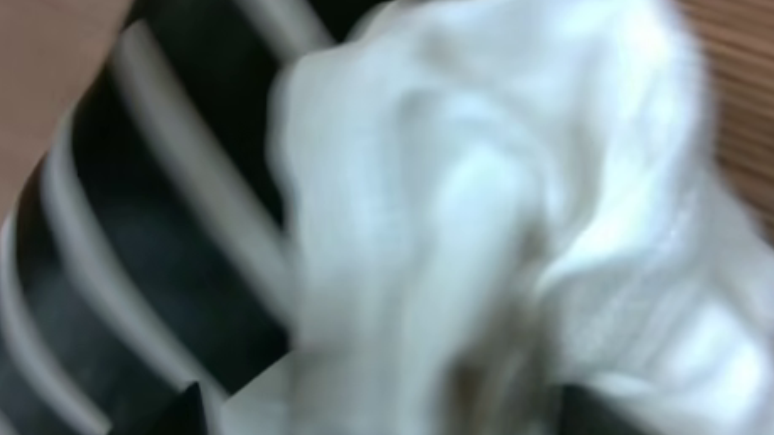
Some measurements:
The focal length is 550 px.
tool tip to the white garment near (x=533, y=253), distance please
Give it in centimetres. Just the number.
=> 3.9
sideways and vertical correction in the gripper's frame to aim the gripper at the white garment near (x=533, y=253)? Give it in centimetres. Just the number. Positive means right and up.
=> [2.6, 2.0]
